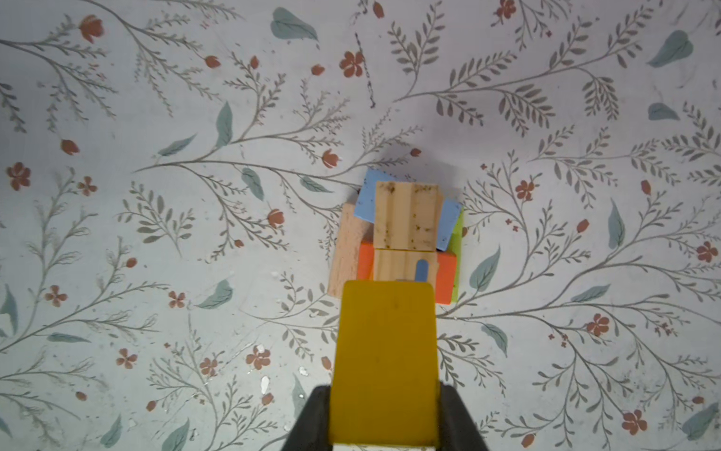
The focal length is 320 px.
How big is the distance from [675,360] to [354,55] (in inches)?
12.12

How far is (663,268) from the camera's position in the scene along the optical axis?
0.210m

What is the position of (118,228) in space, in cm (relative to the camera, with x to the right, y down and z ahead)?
(-16.5, 0.2, 23.2)

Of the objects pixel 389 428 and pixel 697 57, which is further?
pixel 697 57

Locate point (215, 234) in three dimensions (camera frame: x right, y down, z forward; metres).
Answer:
(-0.099, 0.005, 0.228)

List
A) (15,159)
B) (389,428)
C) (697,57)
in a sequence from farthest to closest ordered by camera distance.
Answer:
(15,159)
(697,57)
(389,428)

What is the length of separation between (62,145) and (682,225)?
0.432m

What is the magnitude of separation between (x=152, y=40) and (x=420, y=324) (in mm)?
245

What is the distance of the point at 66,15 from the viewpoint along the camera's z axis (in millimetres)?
223

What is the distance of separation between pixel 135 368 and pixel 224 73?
0.204 m

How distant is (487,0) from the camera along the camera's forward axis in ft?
0.669

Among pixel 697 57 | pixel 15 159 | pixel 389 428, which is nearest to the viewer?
pixel 389 428

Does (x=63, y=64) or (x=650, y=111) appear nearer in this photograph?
(x=650, y=111)

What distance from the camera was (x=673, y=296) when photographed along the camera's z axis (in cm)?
21.1

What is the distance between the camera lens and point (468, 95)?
21.0 cm

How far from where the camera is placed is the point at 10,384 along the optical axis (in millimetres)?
247

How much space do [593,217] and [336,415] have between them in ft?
0.719

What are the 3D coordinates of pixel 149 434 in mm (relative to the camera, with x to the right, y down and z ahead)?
(-151, 141, 243)

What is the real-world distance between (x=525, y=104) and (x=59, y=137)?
316 millimetres

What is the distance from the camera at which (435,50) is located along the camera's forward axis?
20.9 centimetres

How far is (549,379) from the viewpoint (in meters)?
0.221

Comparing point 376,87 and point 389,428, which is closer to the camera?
point 389,428

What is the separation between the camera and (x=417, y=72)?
0.692ft
